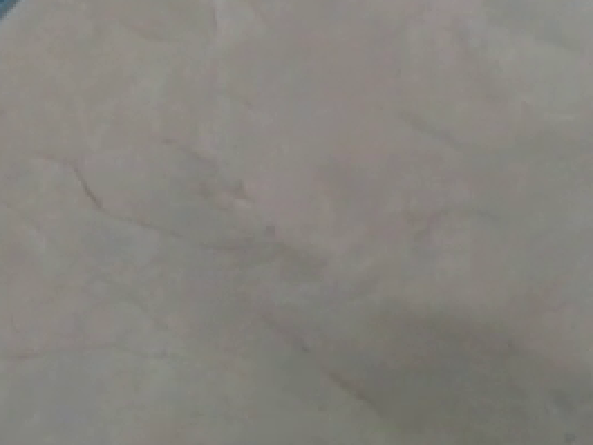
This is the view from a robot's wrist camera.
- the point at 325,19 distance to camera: 12.2 inches
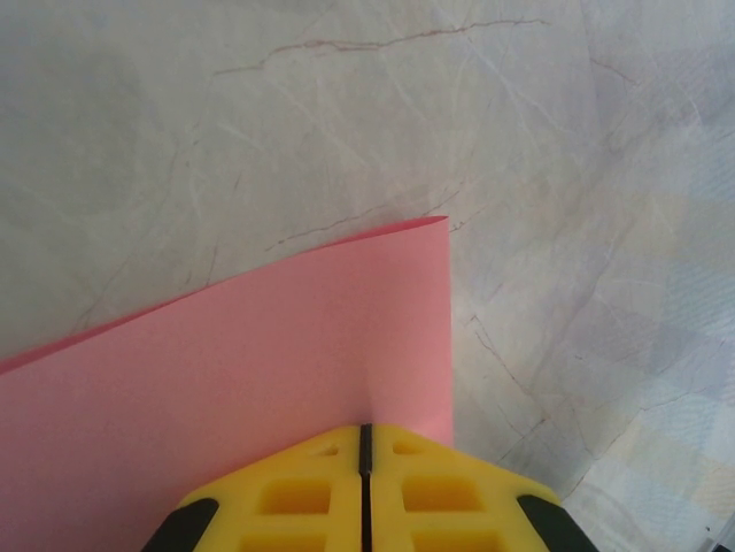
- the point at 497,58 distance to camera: 3.5 inches
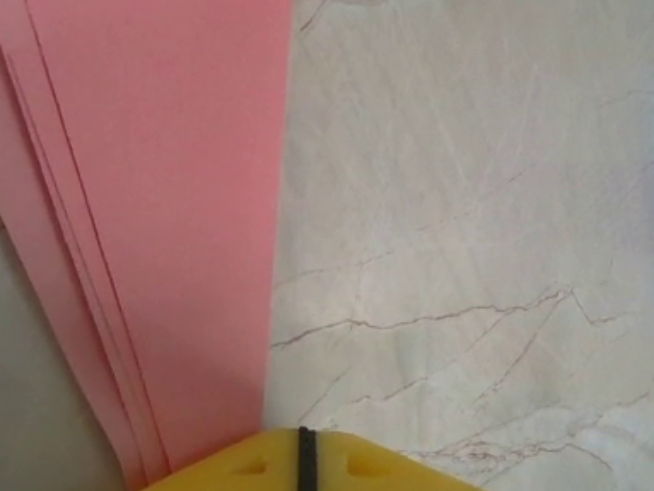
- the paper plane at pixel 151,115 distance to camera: 3.1 inches
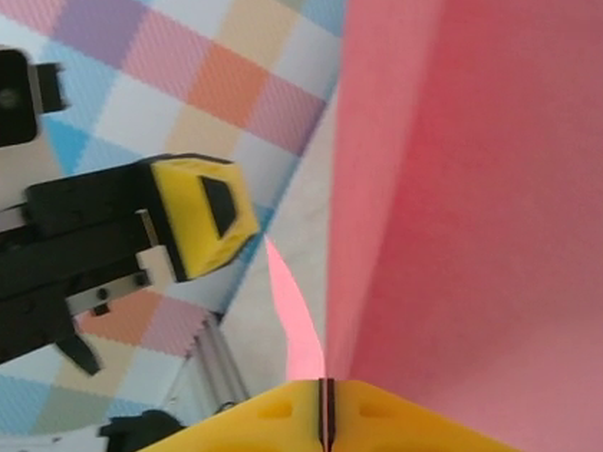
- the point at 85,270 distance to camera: 10.3 inches
